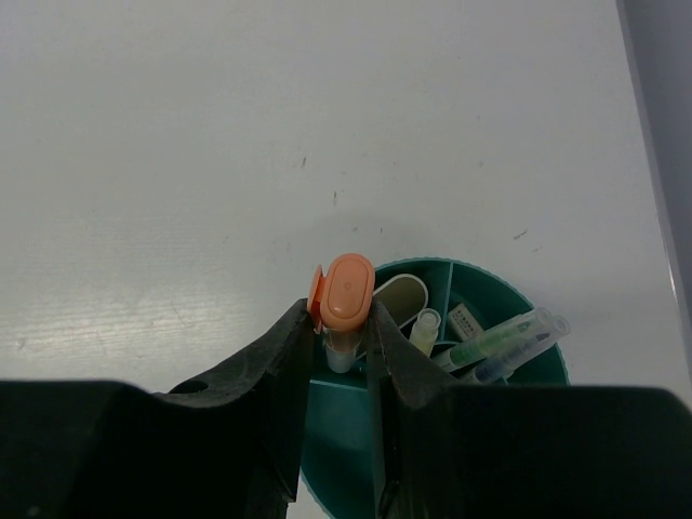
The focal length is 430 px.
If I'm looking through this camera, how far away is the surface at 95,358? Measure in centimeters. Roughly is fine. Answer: 29 cm
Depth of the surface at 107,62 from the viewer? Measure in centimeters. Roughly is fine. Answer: 32 cm
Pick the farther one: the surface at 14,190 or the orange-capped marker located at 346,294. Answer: The surface at 14,190
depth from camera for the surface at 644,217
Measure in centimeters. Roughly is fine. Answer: 35 cm
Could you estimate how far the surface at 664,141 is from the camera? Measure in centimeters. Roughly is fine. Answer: 37 cm
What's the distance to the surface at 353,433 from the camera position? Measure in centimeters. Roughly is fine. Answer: 28 cm
